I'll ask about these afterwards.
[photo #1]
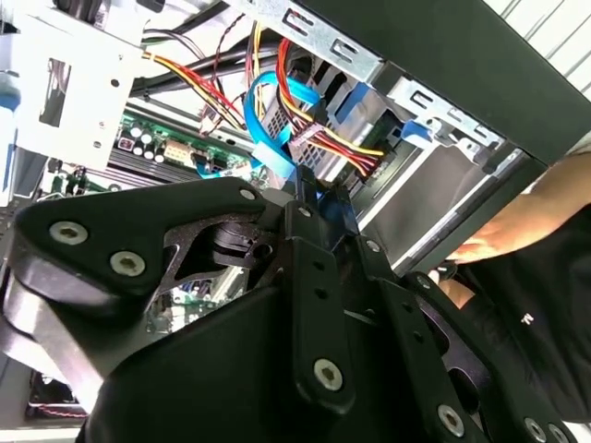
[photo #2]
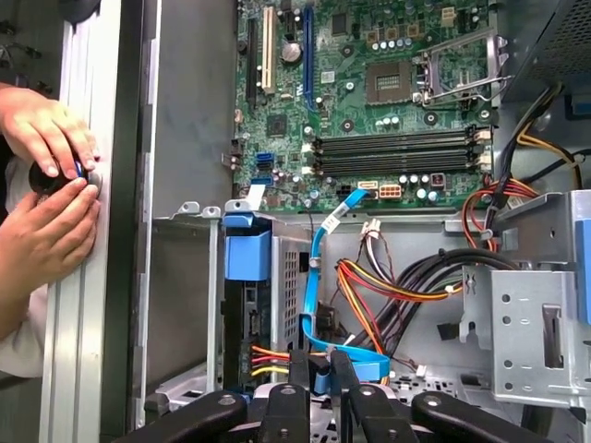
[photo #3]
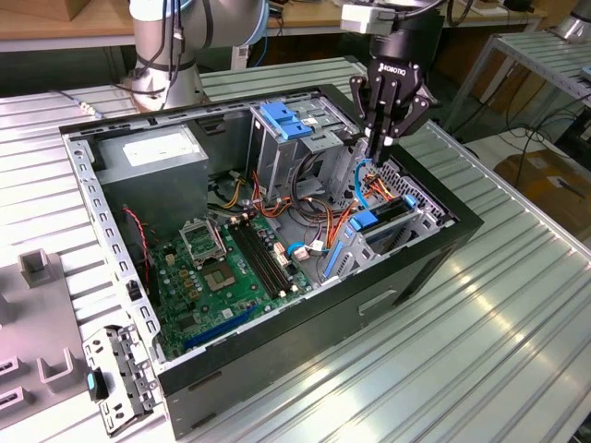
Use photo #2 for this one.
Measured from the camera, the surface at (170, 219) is 243 mm away.
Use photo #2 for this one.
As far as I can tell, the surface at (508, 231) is 271 mm from the camera.
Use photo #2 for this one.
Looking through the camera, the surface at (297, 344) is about 265 mm away.
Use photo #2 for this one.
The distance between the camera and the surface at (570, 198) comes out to 167 mm.
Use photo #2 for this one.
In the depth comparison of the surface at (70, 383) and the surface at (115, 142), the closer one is the surface at (115, 142).
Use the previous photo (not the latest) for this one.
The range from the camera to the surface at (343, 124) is 349 mm.
